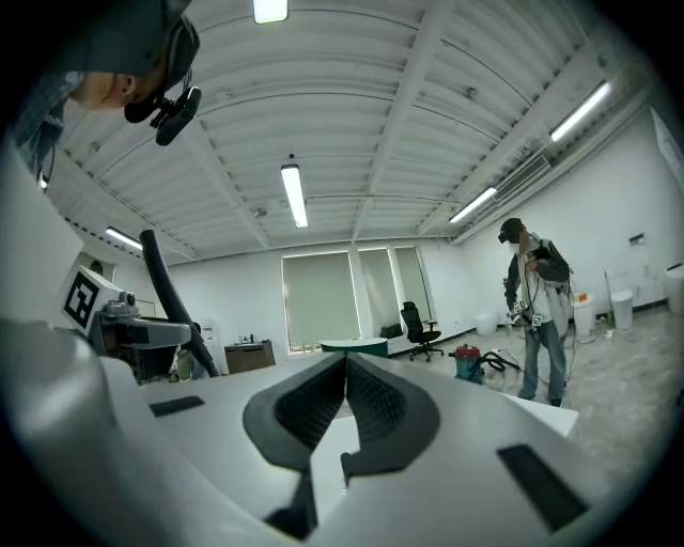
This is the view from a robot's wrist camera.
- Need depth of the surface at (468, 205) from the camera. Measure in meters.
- 2.484 meters
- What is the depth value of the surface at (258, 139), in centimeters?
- 126.3 centimeters
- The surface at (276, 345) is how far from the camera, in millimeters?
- 3001 millimeters
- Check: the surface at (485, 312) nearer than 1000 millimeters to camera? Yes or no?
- No
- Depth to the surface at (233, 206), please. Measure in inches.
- 73.7 inches
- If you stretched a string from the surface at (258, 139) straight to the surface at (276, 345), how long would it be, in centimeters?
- 341.6 centimeters
